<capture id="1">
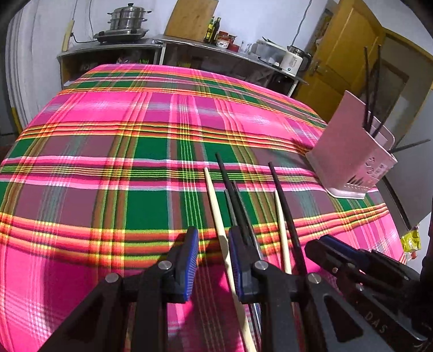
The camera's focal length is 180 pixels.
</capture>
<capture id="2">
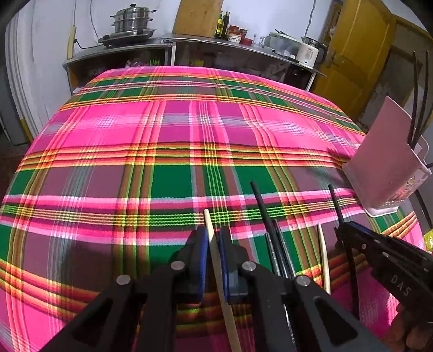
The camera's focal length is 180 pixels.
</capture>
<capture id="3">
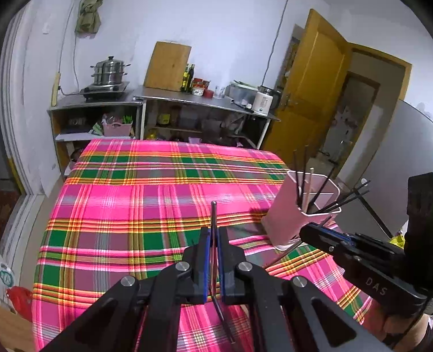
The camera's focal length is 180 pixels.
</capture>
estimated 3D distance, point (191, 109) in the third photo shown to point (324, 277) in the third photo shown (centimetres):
154.9
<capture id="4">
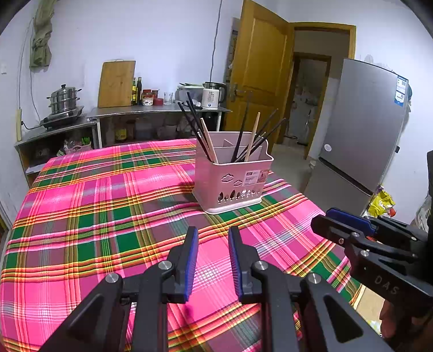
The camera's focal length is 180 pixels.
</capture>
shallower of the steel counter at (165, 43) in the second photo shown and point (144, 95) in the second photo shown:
point (144, 95) in the second photo shown
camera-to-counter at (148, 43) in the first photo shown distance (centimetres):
78.5
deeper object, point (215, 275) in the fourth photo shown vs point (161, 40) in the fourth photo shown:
point (161, 40) in the fourth photo shown
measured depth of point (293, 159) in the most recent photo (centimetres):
284.8
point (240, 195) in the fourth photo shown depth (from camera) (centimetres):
36.6
